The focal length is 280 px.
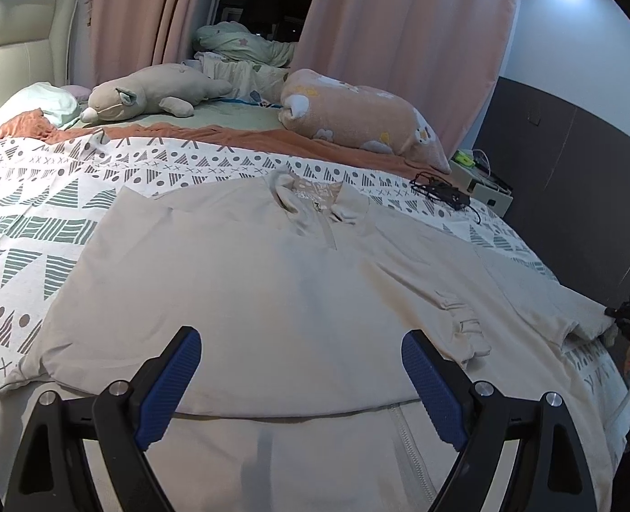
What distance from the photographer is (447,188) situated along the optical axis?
70.2 centimetres

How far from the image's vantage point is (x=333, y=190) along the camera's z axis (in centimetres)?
52.1

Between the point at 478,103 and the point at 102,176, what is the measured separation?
1692 mm

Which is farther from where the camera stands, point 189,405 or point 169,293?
point 169,293

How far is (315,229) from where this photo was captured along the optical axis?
390 millimetres

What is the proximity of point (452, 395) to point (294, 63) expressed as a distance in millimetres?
1368

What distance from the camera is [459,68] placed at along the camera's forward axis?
1.093 meters

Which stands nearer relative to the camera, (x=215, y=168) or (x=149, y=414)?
(x=149, y=414)

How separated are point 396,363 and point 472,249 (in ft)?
1.194

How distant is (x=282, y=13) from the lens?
141.1cm

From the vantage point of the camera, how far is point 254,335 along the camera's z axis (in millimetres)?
229

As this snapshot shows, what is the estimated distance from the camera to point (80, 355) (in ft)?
0.480

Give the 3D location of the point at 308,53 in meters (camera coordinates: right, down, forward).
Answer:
(-0.015, -0.918, 1.032)

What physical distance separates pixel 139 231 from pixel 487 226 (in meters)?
0.735

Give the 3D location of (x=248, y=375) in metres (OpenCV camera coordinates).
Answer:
(-0.050, 0.091, 0.197)

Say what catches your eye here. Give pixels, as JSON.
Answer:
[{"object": "bed", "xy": [28, 220]}]

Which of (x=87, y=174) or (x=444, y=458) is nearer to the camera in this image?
(x=444, y=458)

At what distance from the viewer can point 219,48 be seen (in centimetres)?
108.3
